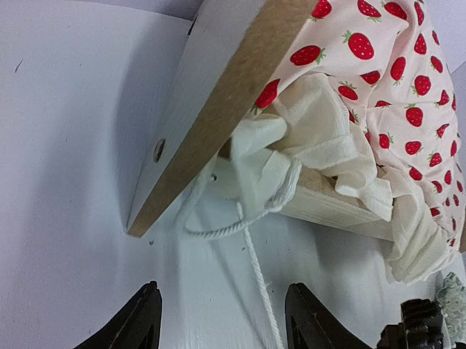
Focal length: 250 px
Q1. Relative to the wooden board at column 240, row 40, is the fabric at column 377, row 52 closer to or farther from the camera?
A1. farther

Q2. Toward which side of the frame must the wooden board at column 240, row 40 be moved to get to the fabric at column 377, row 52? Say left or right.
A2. right

